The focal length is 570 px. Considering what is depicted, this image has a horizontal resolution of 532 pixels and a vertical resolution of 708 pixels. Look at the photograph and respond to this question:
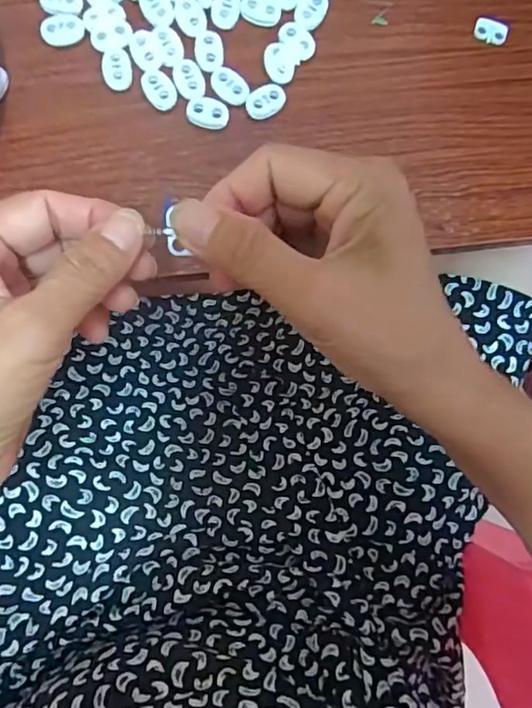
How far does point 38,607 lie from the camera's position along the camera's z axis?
0.362 m

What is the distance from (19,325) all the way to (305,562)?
270 millimetres

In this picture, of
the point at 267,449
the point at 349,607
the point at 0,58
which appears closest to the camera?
the point at 0,58

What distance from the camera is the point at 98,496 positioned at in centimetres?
37.8

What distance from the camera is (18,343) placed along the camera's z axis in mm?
181

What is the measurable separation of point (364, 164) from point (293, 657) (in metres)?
0.300

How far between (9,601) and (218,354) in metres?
0.226

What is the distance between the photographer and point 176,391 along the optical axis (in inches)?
17.29

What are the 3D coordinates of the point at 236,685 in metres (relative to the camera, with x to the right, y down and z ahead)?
(-0.017, 0.190, 0.324)

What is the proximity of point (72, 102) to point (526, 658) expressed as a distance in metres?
0.419

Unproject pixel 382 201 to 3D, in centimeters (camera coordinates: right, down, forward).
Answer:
(4.1, -5.4, 20.0)

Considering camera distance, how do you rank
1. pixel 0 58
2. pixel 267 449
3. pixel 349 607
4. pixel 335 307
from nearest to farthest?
pixel 335 307 → pixel 0 58 → pixel 349 607 → pixel 267 449

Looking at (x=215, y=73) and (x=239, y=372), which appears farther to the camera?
(x=239, y=372)

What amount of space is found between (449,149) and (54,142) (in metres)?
0.219

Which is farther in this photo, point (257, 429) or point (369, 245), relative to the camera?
point (257, 429)

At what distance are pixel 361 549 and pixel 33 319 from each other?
29.8 centimetres

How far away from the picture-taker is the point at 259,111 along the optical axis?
30.9 cm

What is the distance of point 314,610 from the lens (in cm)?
37.3

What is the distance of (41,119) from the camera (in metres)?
0.306

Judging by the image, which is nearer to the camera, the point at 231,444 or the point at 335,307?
the point at 335,307

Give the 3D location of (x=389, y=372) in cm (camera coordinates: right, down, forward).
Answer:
(4.5, 0.7, 20.5)

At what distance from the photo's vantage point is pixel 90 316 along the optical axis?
0.240m

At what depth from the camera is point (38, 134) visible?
0.305m
